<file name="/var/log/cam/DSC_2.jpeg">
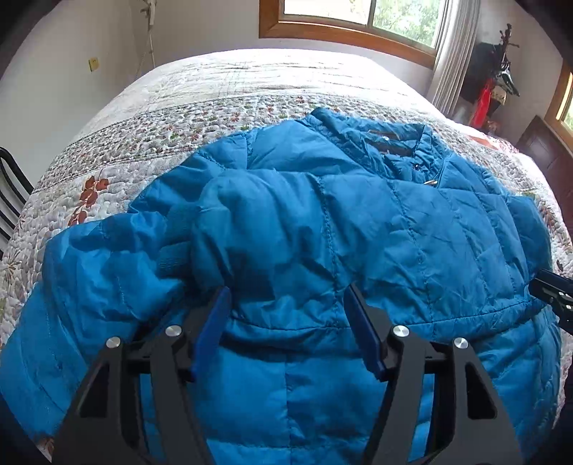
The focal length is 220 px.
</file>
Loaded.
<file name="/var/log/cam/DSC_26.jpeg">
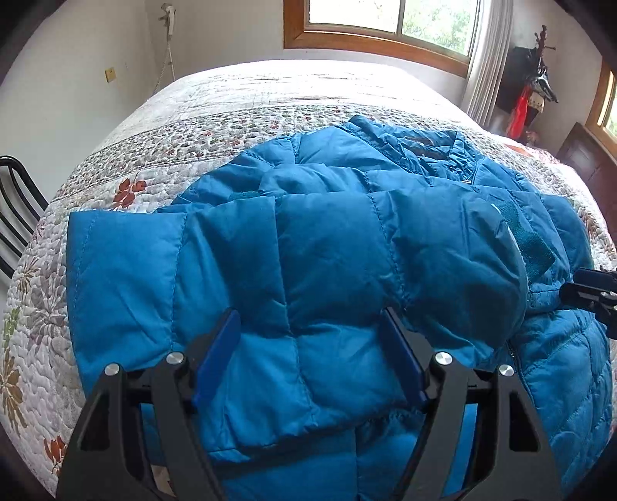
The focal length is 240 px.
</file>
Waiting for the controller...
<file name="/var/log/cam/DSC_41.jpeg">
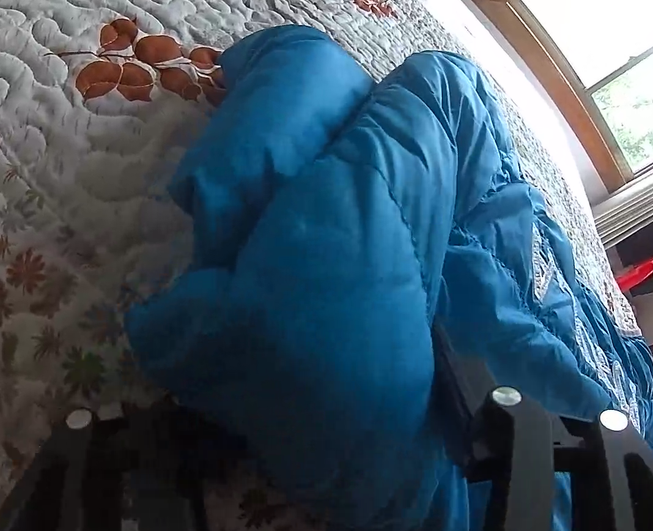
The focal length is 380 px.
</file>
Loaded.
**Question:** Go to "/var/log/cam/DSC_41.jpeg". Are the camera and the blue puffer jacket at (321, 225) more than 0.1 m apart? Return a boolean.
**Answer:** False

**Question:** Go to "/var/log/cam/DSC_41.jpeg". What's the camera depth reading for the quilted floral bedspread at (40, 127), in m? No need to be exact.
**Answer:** The camera is 0.10 m from the quilted floral bedspread at (40, 127).

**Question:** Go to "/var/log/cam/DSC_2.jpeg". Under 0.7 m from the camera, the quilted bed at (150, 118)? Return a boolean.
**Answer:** True

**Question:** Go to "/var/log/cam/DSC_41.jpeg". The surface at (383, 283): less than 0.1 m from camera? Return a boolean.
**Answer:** True

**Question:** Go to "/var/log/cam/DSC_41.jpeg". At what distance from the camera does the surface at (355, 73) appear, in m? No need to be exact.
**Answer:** Looks like 0.12 m.

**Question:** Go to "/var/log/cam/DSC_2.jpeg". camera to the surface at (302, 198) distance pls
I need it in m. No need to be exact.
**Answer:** Roughly 0.15 m.

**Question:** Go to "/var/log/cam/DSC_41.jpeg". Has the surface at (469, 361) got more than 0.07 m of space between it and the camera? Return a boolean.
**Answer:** True

